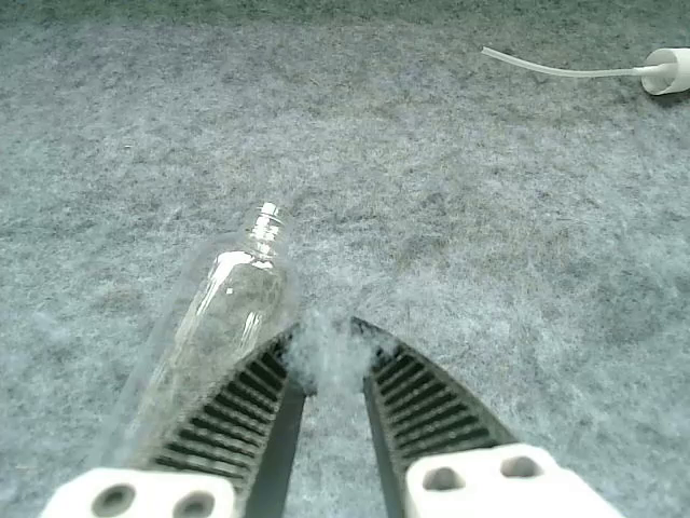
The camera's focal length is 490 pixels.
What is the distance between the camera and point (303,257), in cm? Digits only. 19.8
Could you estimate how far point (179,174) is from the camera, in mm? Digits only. 215
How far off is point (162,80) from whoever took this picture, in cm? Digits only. 24.4
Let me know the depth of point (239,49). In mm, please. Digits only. 260
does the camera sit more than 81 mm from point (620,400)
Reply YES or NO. YES.
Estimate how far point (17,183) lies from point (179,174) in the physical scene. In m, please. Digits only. 0.067
